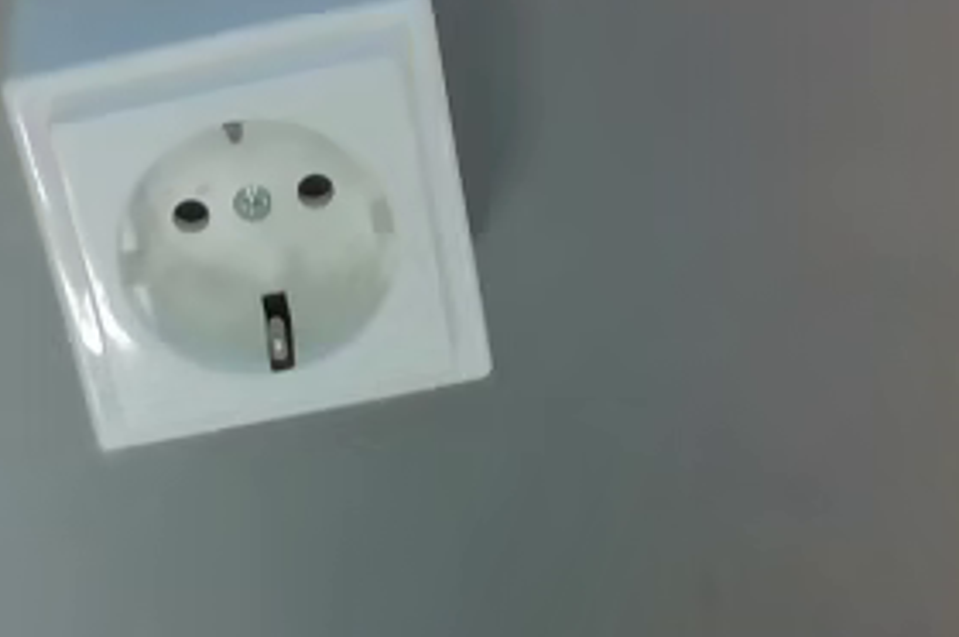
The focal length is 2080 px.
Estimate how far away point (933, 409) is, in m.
0.361
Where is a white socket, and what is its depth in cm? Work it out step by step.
Location: (227, 104)
Opposite edges: (42, 221), (452, 136)
Span in the image = √((452 - 42)² + (221 - 136)²) = 419 px
Real span ≈ 5.9 cm
Distance = focal length × real span / span in the image = 2080 × 5.9 / 419 = 29.3 cm
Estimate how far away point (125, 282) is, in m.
0.301
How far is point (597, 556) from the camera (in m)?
0.375
